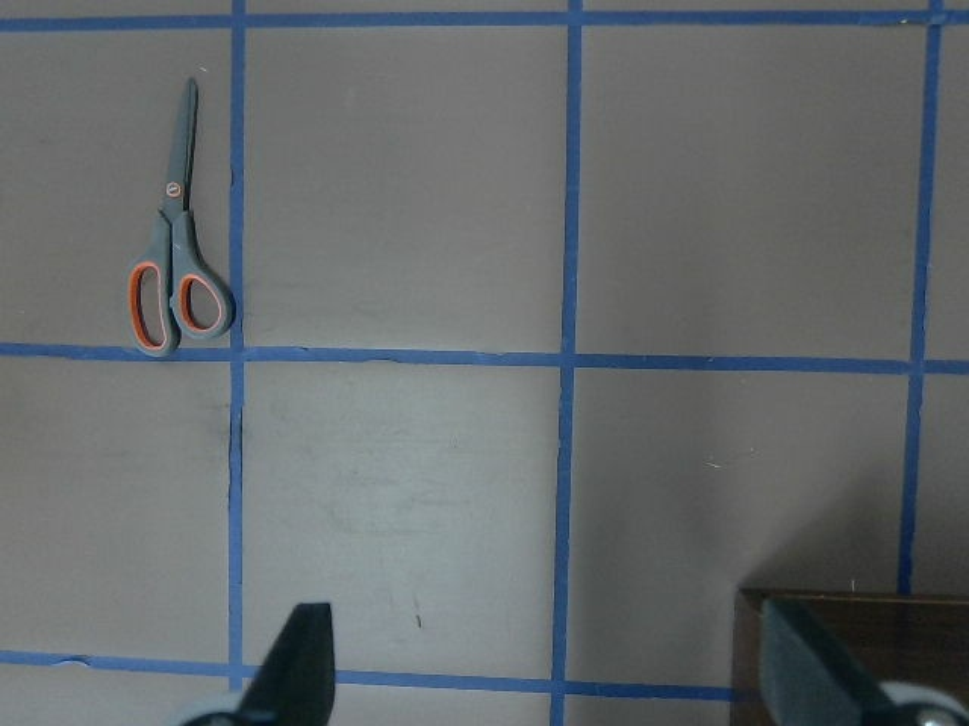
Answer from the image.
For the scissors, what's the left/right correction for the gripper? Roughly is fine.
24 cm left.
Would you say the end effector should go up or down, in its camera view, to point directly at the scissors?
Up.
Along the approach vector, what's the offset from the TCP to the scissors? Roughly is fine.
About 36 cm.
